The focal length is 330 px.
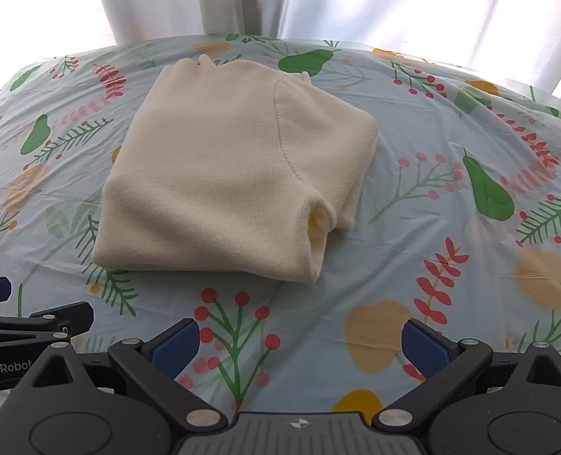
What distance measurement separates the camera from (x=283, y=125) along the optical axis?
27.1 cm

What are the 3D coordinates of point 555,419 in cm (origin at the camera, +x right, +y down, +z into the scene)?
(5.5, 3.8, 3.9)

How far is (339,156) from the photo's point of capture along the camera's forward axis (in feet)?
0.823

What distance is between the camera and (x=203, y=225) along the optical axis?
0.220 metres

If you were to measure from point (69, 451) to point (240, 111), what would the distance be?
28.7 cm

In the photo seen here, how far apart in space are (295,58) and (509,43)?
365mm

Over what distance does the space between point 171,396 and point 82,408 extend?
0.81 inches

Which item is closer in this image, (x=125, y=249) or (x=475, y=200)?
(x=125, y=249)

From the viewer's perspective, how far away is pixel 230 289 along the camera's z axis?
9.65 inches

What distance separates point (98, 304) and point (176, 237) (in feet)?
0.325

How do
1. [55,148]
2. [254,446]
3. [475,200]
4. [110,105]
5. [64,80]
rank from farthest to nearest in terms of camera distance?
[64,80] > [110,105] > [55,148] > [475,200] > [254,446]

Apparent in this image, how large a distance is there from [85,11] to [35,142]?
0.303m

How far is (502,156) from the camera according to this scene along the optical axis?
1.041 ft

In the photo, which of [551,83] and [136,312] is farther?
[551,83]

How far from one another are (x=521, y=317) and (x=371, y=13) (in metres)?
0.478

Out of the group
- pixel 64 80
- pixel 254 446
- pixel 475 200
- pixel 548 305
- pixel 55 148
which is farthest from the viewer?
pixel 64 80

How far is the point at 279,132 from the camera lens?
10.56 inches

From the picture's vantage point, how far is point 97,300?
242 mm

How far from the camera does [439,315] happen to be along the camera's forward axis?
225mm

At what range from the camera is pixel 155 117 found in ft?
0.944

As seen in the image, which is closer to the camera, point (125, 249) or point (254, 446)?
point (254, 446)

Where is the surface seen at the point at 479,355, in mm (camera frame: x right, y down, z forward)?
(55, 35, 73)

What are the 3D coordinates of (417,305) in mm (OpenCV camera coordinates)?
(105, 60, 231)
